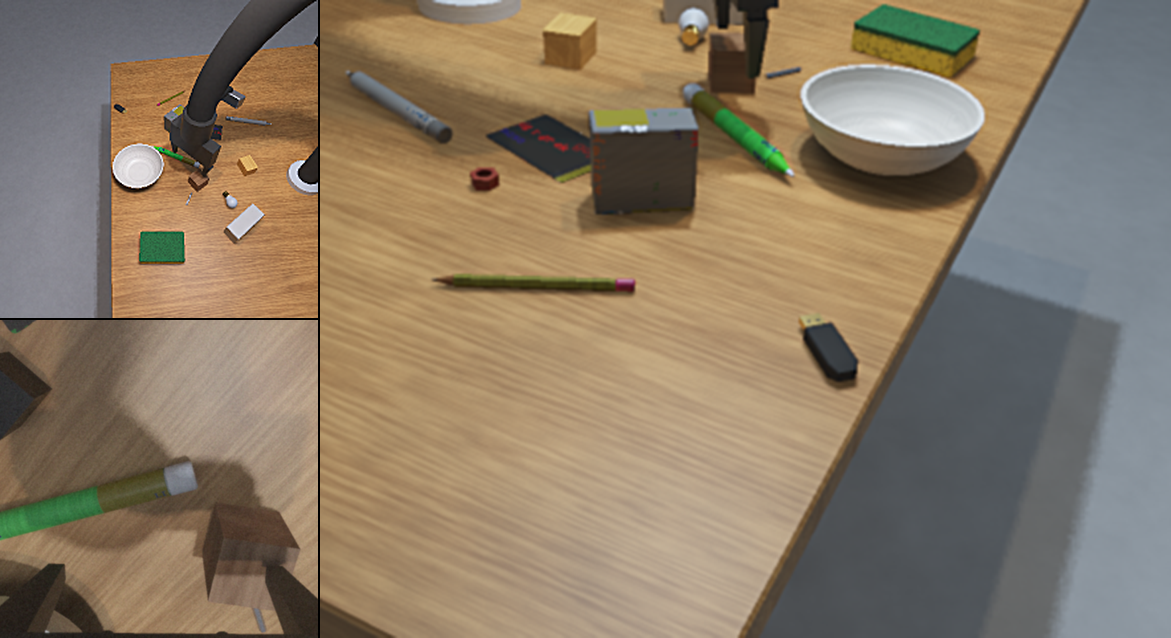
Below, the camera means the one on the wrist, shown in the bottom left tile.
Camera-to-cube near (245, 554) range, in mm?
171
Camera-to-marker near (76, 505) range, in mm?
186
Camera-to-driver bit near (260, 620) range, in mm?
222
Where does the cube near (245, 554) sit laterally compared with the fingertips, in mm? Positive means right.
36
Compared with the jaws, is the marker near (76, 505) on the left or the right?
left
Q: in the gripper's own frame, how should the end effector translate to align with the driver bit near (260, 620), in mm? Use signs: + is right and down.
[55, 61]
